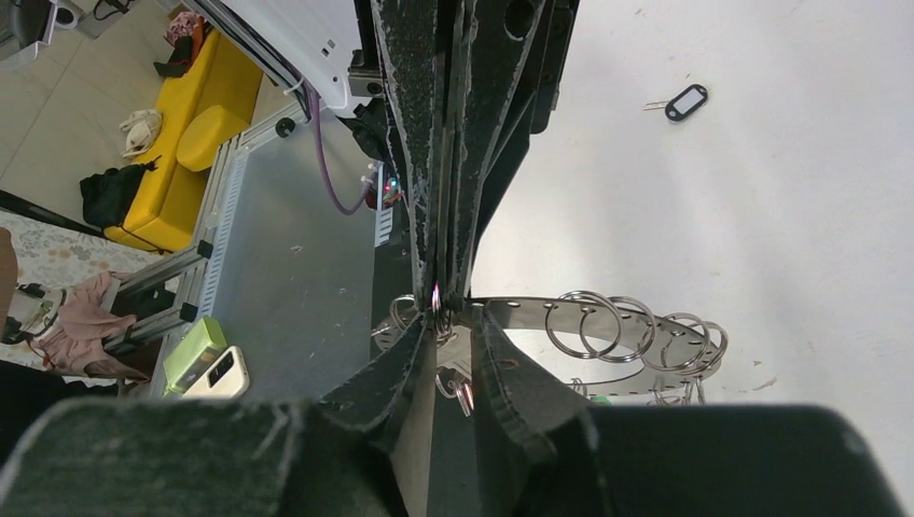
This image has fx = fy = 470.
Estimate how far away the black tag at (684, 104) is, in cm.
46.0
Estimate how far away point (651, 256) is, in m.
0.420
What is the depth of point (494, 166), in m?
0.159
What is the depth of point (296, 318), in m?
0.631
